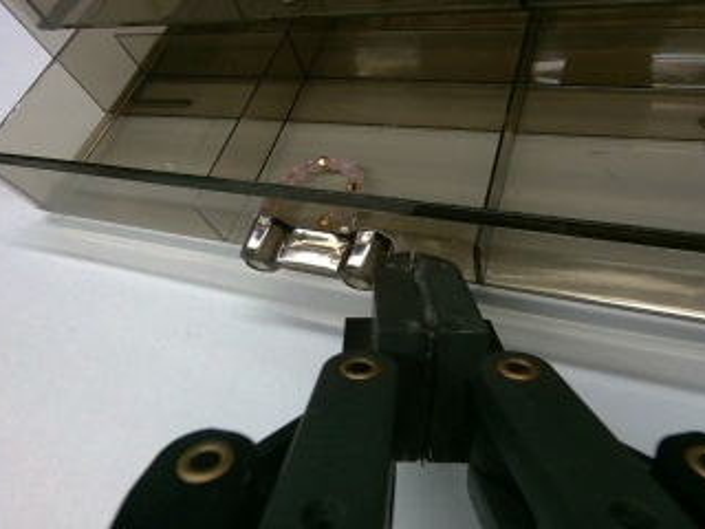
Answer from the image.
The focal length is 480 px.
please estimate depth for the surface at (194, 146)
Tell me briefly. The distance from the camera to the surface at (194, 146) is 0.165 meters.
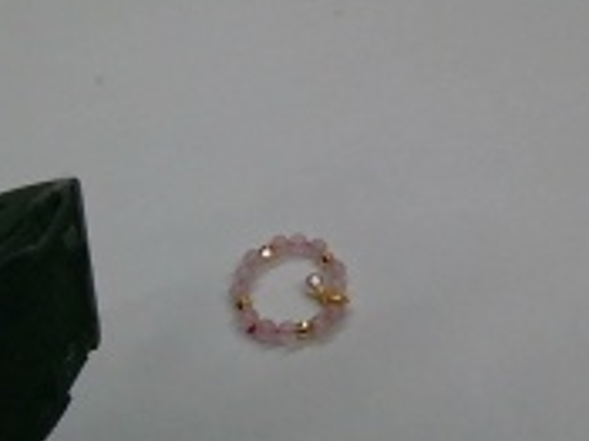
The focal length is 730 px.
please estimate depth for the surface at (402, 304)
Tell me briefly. The distance from the camera to the surface at (402, 304) is 0.166 meters.
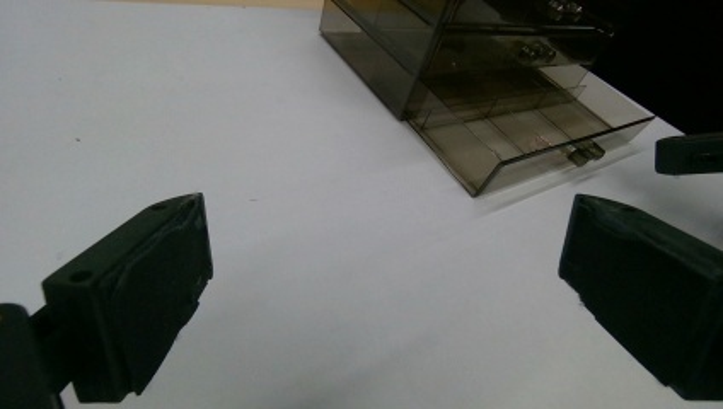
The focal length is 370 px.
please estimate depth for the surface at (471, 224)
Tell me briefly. The distance from the camera to the surface at (471, 224) is 0.217 meters.
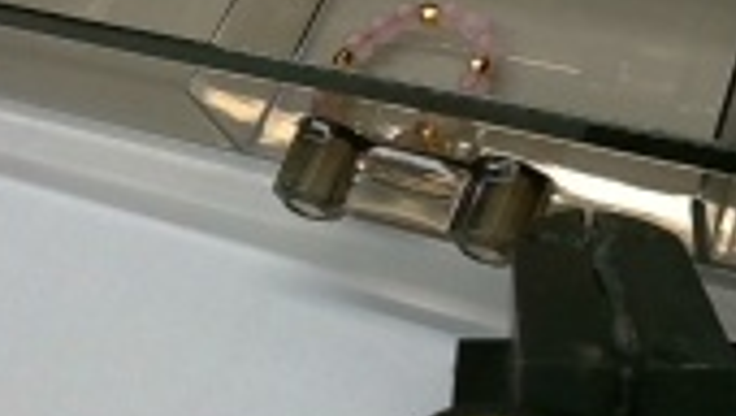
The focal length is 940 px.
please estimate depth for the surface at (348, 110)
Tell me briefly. The distance from the camera to the surface at (348, 110) is 0.116 meters.
